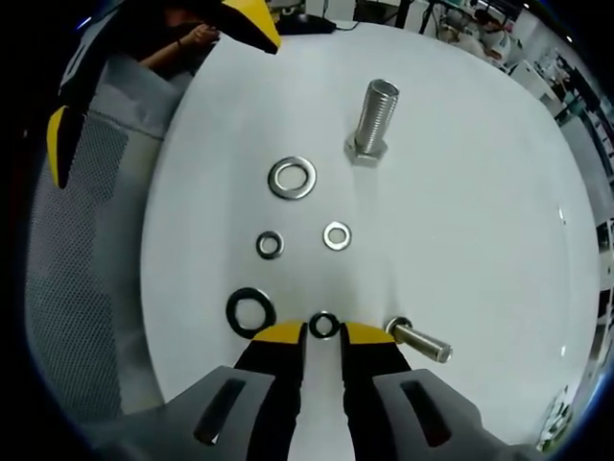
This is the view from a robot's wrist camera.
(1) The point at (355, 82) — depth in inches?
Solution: 6.9 inches
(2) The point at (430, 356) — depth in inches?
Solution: 2.7 inches
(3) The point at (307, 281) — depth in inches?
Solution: 5.0 inches
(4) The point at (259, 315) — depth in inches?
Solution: 4.8 inches
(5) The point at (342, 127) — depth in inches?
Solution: 6.2 inches
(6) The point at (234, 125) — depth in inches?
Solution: 6.4 inches
